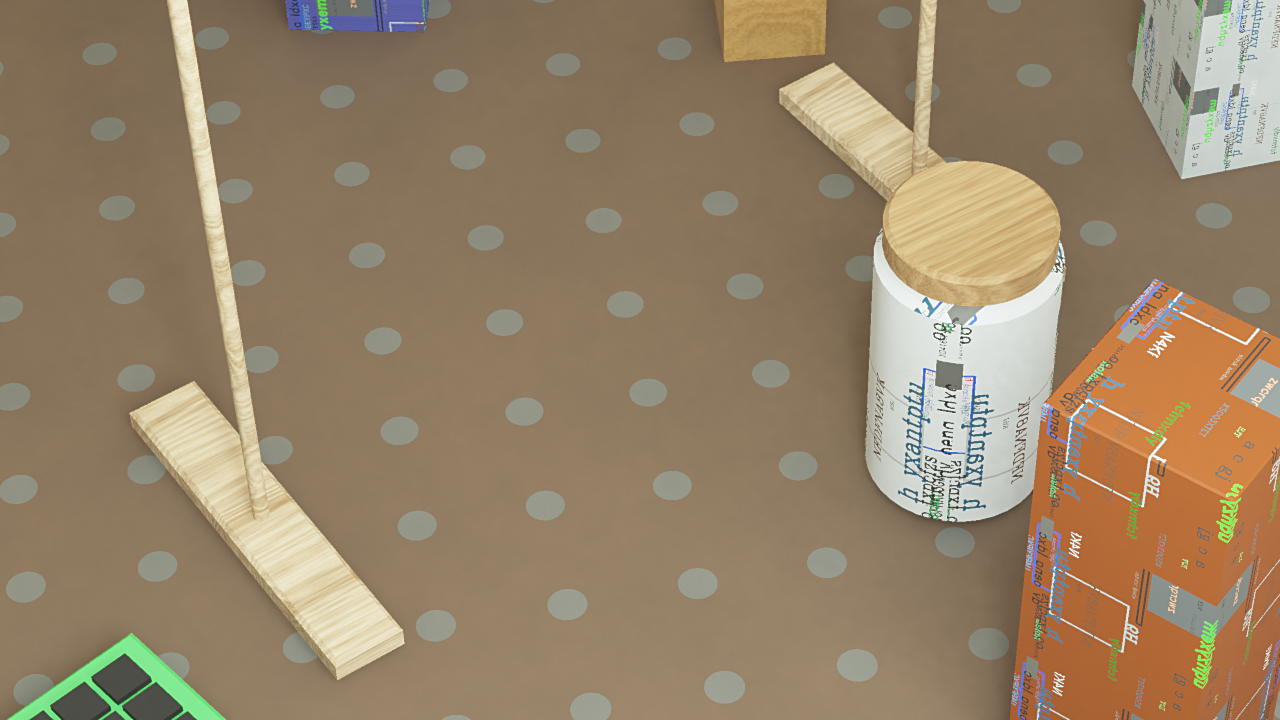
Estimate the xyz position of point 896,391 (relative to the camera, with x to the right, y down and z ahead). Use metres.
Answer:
(0.097, 0.012, 1.236)

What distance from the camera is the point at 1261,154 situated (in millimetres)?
1411

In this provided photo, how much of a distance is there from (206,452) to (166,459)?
16mm

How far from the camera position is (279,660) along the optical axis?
1.241m

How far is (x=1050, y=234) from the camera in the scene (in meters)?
1.195

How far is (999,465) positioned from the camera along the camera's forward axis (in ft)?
4.111

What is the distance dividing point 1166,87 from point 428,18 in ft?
1.111

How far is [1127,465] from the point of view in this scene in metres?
1.044

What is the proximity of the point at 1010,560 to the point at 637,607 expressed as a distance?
147 mm

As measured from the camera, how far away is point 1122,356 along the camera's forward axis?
3.494ft

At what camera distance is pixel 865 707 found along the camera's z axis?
4.002ft

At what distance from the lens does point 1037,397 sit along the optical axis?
1.240m

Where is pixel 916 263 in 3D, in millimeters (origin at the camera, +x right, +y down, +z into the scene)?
(101, -35, 1187)

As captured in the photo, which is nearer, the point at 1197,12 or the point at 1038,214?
the point at 1038,214

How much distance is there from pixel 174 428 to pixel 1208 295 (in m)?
0.432

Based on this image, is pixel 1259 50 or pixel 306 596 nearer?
pixel 306 596

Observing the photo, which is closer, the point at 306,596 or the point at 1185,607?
the point at 1185,607
